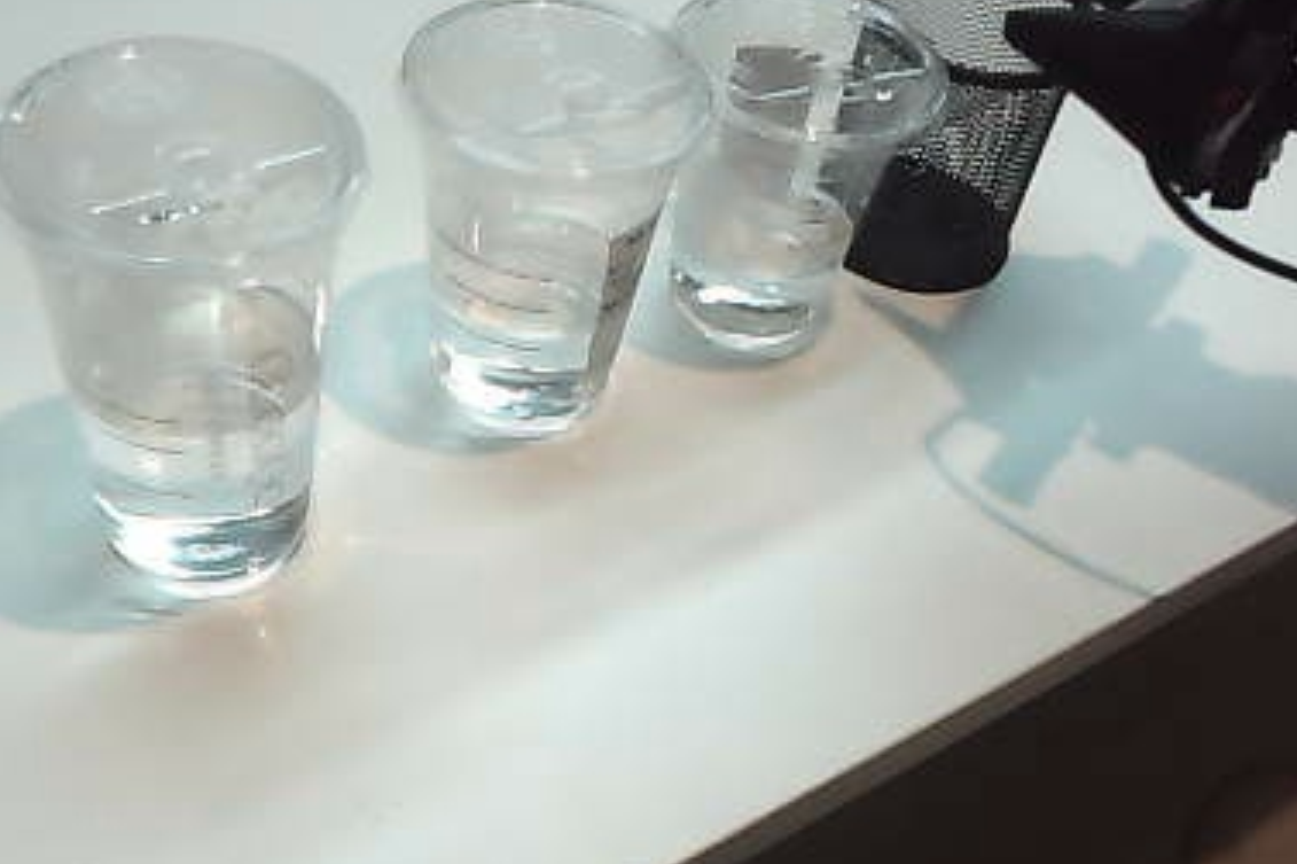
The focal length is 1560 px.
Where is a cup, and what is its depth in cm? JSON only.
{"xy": [177, 177], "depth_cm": 39.2}
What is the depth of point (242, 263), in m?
0.38
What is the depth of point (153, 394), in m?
0.42
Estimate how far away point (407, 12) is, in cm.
72.0
